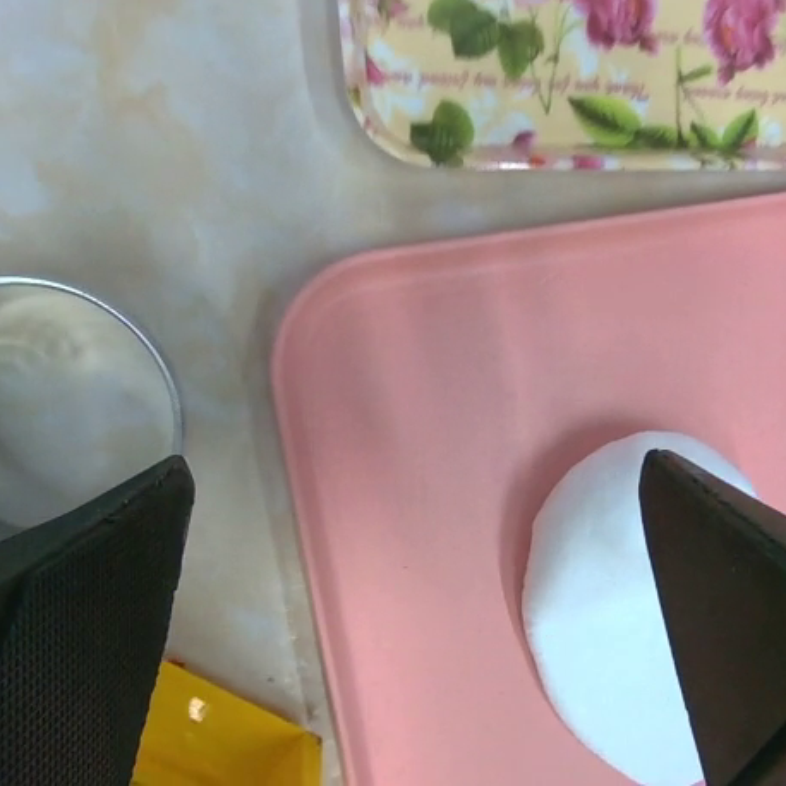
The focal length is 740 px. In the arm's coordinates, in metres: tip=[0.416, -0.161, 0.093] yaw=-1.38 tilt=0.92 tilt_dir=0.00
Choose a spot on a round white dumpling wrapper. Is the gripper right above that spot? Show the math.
Round white dumpling wrapper: at (592, 604)
Going straight down, the gripper lands at: (359, 444)
Gap right in the picture ≈ 0.068 m
Gap up in the picture ≈ -0.048 m
Picture right, in the arm's axes = (cos(yaw), sin(yaw)) = (cos(-1.38), sin(-1.38)) = (0.190, -0.982)
Picture up, in the arm's axes = (-sin(yaw), cos(yaw)) = (0.982, 0.190)
Move = gap right * picture right + gap up * picture up = 0.068 * (0.190, -0.982) + (-0.048) * (0.982, 0.190) = (-0.034, -0.076) m
Target = tip + move = (0.416, -0.161) + (-0.034, -0.076) = (0.382, -0.237) m
Distance to move = sqrt((-0.034)^2 + (-0.076)^2) = 0.083 m
Lined up (within 0.02 m)? 0.083 >= 0.02, so no
